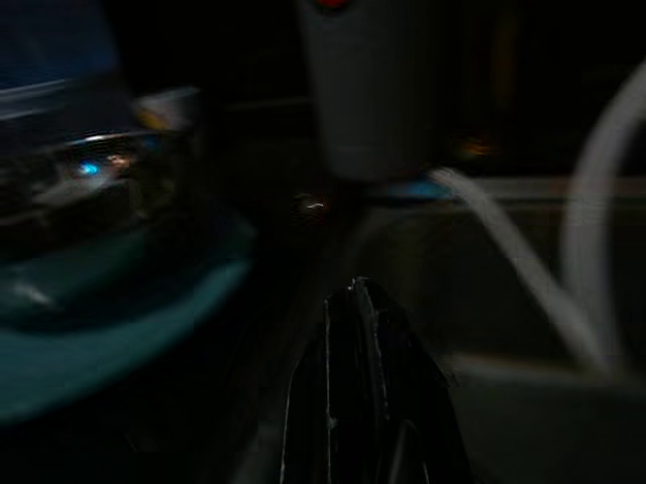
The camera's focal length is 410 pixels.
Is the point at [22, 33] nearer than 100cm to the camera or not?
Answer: Yes.
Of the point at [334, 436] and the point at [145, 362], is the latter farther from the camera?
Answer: Yes.
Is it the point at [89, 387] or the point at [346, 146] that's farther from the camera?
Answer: point at [346, 146]
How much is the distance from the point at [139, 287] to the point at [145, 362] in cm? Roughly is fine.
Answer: 6
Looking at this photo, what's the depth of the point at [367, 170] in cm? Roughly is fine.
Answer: 35
